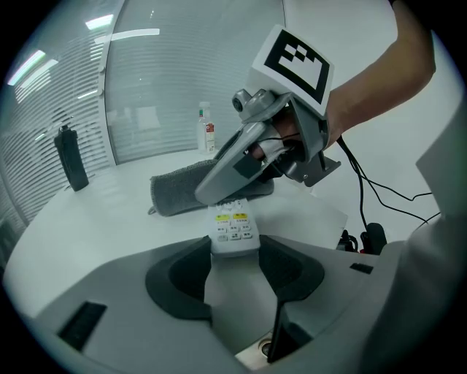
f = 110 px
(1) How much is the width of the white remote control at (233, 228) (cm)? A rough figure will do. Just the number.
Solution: 5
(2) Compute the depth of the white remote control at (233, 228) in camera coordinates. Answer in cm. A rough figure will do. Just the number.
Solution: 10
